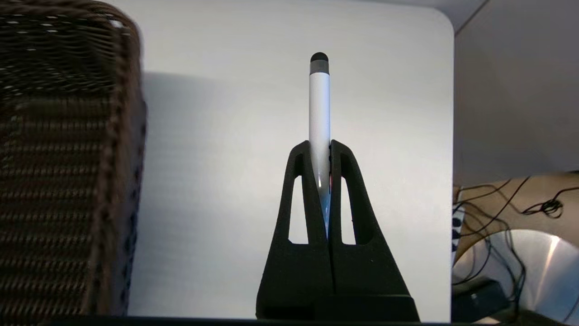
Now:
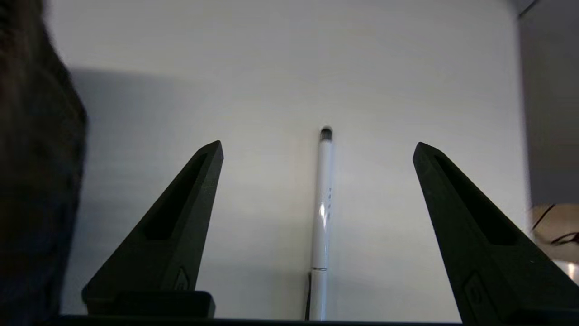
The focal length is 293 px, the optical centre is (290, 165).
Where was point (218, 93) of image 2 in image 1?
[237, 96]
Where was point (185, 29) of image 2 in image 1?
[211, 47]
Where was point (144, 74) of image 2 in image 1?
[183, 83]
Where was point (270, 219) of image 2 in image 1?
[276, 186]
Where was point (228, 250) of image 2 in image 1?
[248, 207]
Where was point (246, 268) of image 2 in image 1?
[260, 219]
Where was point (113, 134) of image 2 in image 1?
[164, 127]
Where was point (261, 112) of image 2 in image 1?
[269, 110]
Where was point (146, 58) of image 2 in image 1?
[184, 70]
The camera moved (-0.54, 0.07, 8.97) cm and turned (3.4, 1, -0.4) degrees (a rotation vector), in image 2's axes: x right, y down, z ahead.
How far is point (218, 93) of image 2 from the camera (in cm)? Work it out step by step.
In image 1: (237, 96)
Lens distortion: small
With the camera's turn undone = (237, 96) rotated by (-3.4, -1, 0.4) degrees = (233, 114)
Disparity in y = 114 − 93 = 21 px
Pixels from centre = 114 − 165 = -51 px
Depth = (focal length × move down − pixels from centre × move ahead) ÷ disparity = (293 × 0.07 − (-51) × 8.97) ÷ 21 = (20.51 − (-457.47)) ÷ 21 = 477.98 ÷ 21 = 22.8 cm
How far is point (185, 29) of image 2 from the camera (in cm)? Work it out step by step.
In image 1: (211, 47)
Lens distortion: small
With the camera's turn undone = (211, 47) rotated by (-3.4, -1, 0.4) degrees = (208, 66)
Disparity in y = 66 − 29 = 37 px
Pixels from centre = 66 − 165 = -99 px
Depth = (focal length × move down − pixels from centre × move ahead) ÷ disparity = (293 × 0.07 − (-99) × 8.97) ÷ 37 = (20.51 − (-888.03)) ÷ 37 = 908.54 ÷ 37 = 24.6 cm
